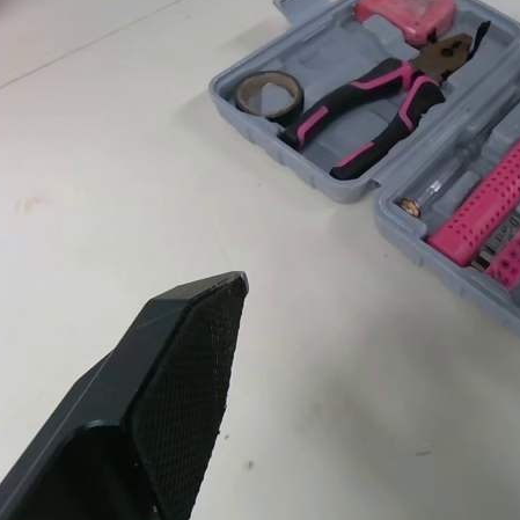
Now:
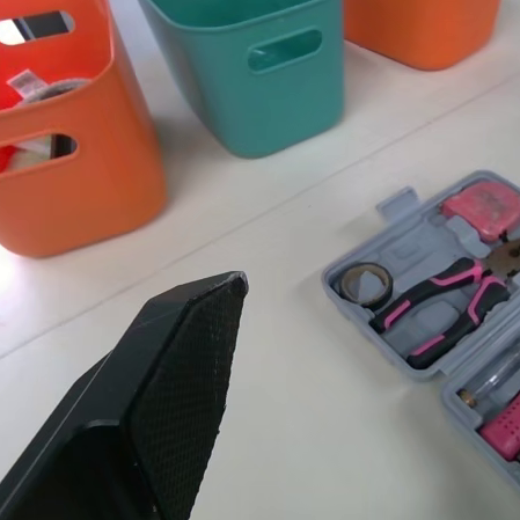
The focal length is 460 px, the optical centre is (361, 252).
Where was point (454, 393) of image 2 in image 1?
[391, 202]
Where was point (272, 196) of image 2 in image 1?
[133, 5]
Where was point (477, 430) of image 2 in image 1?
[424, 238]
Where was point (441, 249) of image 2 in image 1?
[359, 53]
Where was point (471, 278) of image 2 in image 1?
[400, 80]
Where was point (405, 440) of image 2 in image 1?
[337, 264]
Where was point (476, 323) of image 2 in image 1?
[410, 128]
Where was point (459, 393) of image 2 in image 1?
[398, 202]
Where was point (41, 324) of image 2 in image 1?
out of view
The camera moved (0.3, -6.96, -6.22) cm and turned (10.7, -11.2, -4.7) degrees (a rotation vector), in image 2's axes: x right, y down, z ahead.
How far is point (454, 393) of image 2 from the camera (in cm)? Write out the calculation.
Same point in image 1: (391, 202)
Lens distortion: small
Without the rotation = (391, 202) rotated by (-10.7, 11.2, 4.7) degrees = (484, 295)
Shift in y = 295 − 393 = -98 px
Pixels from centre = 295 − 252 = 43 px
Depth = (focal length × move down − pixels from centre × move ahead) / shift = (460 × (-6.96) − 43 × (-6.22)) / (-98) = (-3201.6 − (-267.46)) / (-98) = -2934.14 / (-98) = 29.9 cm
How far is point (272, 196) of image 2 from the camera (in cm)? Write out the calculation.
Same point in image 1: (133, 5)
Lens distortion: small
Without the rotation = (133, 5) rotated by (-10.7, 11.2, 4.7) degrees = (263, 107)
Shift in y = 107 − 196 = -89 px
Pixels from centre = 107 − 252 = -145 px
Depth = (focal length × move down − pixels from centre × move ahead) / shift = (460 × (-6.96) − (-145) × (-6.22)) / (-89) = (-3201.6 − 901.9) / (-89) = -4103.5 / (-89) = 46.1 cm
